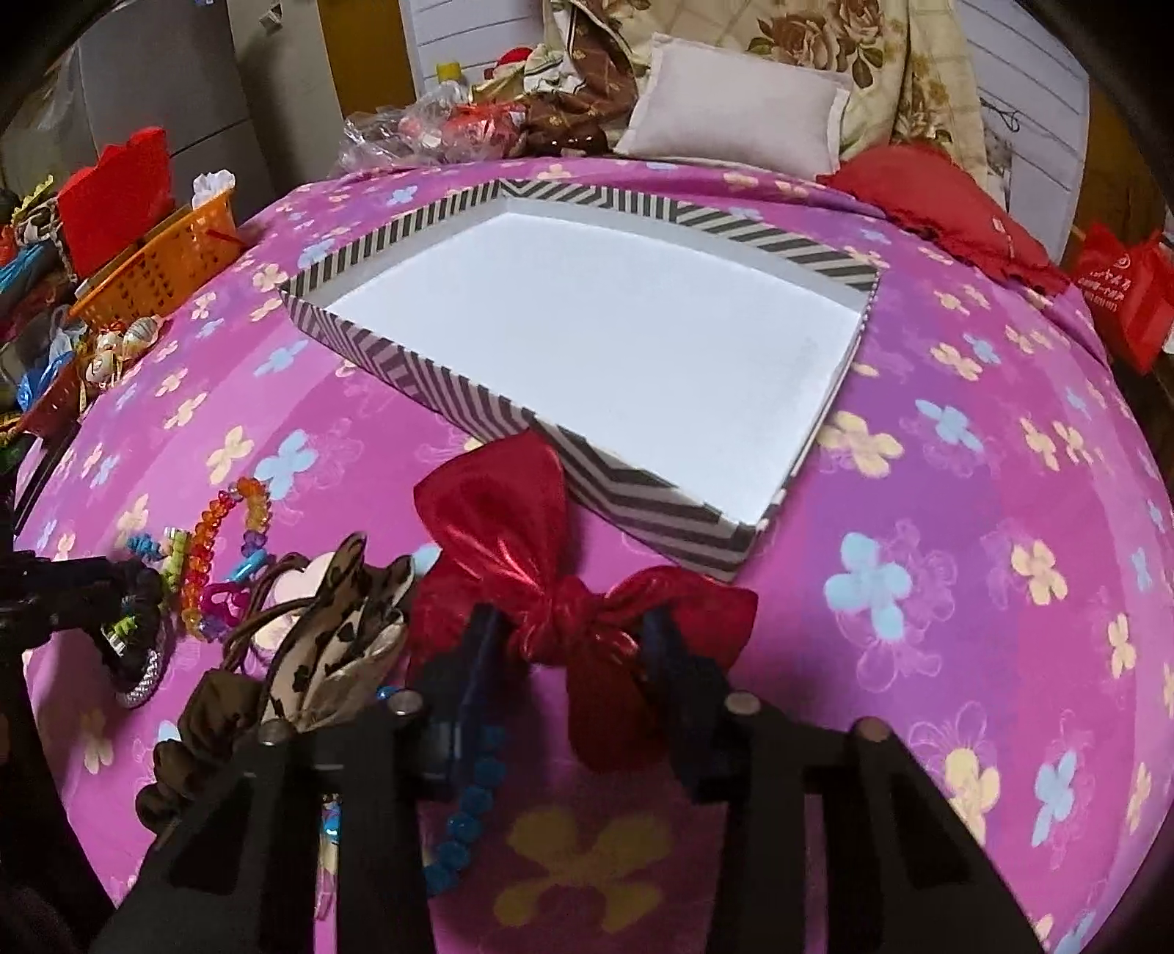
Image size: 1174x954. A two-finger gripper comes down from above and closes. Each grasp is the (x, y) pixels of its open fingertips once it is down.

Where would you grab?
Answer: [[807, 386], [856, 412]]

